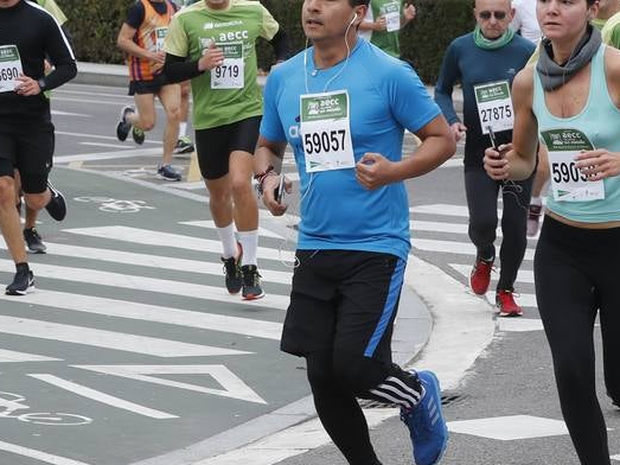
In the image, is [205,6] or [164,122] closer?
[205,6]

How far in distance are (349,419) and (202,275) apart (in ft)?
22.2

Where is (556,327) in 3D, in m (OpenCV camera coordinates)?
(0.81, 0.31, 7.37)

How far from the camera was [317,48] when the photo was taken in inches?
302

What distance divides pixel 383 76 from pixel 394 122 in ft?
0.53

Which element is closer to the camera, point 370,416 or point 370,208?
point 370,208

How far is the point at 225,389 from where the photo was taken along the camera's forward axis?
10431mm

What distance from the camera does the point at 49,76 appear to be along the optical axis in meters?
13.3

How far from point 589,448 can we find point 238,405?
2.98 metres

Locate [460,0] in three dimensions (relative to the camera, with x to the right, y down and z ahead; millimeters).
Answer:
(2304, -3546, 34053)

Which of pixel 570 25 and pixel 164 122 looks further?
pixel 164 122

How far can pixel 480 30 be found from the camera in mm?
12441

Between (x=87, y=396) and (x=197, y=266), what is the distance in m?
4.67

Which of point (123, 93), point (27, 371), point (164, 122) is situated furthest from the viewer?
point (123, 93)

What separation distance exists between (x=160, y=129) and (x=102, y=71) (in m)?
9.78

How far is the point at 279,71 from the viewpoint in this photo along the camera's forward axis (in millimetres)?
7859

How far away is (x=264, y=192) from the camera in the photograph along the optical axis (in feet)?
25.4

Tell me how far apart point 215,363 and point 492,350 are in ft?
4.88

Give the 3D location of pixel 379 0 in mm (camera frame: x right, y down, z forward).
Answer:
(740, -2451, 23518)

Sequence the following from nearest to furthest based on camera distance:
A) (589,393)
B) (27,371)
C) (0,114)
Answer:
(589,393), (27,371), (0,114)

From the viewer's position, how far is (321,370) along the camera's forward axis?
754 centimetres

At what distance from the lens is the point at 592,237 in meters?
7.44

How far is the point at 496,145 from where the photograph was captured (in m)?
13.2
